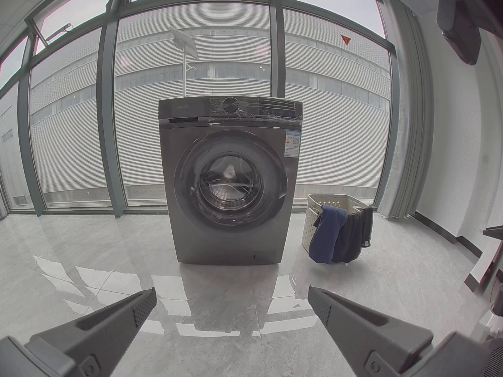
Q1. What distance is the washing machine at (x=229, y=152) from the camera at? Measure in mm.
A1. The washing machine at (x=229, y=152) sits about 635 mm away.

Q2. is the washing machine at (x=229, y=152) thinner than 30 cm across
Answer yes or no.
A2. no

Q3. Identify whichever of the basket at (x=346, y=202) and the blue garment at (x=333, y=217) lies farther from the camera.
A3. The basket.

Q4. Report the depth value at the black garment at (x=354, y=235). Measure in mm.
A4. Roughly 779 mm from the viewpoint.

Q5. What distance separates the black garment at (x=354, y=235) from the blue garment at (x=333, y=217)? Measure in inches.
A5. Best guess: 8.7 in.

